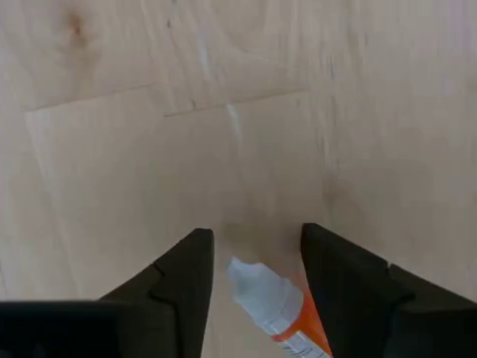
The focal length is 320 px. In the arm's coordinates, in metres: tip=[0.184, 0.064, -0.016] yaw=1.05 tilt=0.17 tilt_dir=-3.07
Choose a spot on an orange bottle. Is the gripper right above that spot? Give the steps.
Orange bottle: at (274, 303)
Where the gripper would land: (259, 233)
Offset right in the image: about 0.005 m
Offset up in the image: about -0.020 m
Image right, in the arm's axes = (cos(yaw), sin(yaw)) = (cos(1.05), sin(1.05)) = (0.498, 0.867)
Image up, in the arm's axes = (-sin(yaw), cos(yaw)) = (-0.867, 0.498)
Move = offset right * image right + offset up * image up = 0.005 * (0.498, 0.867) + (-0.020) * (-0.867, 0.498) = (0.020, -0.006) m
Target = tip + move = (0.184, 0.064) + (0.020, -0.006) = (0.204, 0.058) m
Distance to move = sqrt(0.020^2 + (-0.006)^2) = 0.021 m
Lined up (within 0.02 m)? 0.021 >= 0.02, so no
